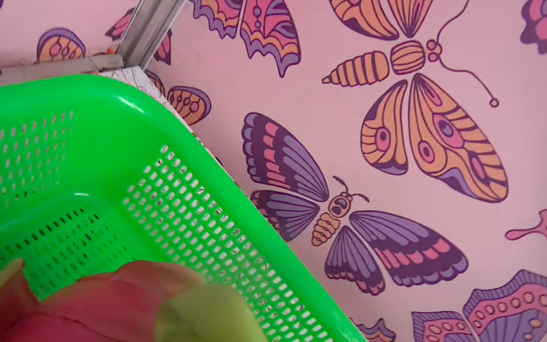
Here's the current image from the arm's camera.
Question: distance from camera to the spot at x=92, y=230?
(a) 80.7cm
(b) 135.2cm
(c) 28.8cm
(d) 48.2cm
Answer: c

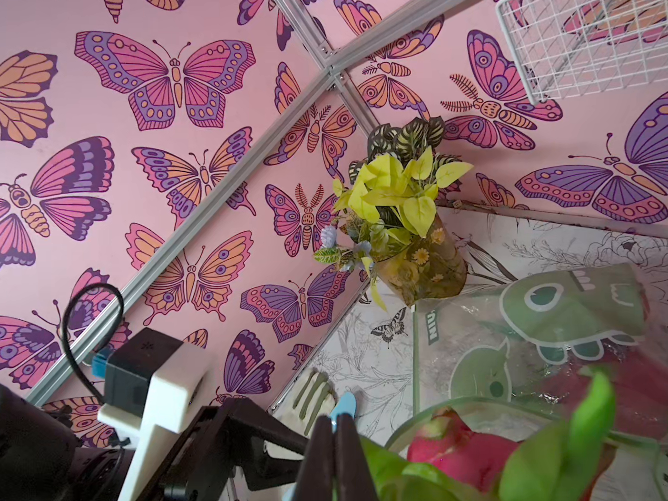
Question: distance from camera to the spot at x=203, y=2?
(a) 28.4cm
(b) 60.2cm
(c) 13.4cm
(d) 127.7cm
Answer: b

